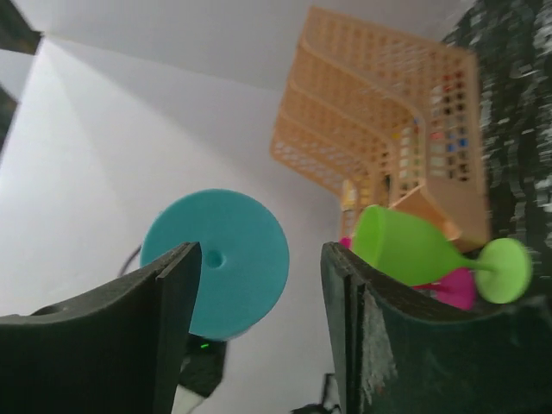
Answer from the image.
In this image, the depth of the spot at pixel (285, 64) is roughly 874 mm.
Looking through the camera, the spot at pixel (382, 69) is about 489 mm away.
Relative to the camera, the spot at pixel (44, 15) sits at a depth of 856 mm.
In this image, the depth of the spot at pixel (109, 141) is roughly 896 mm.
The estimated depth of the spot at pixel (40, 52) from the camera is 918 mm.
